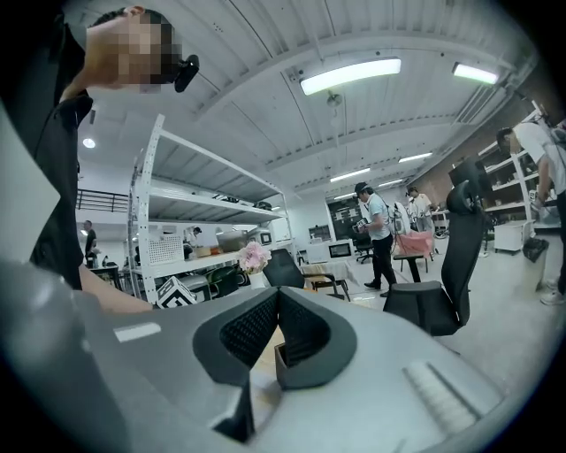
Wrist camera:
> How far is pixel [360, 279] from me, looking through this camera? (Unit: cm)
221.9 centimetres
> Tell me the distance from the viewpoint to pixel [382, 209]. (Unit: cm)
139.5 centimetres
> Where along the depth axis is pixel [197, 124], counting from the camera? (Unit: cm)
137.6 centimetres
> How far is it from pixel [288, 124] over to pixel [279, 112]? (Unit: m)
0.318 metres
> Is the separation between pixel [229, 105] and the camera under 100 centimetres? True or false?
false
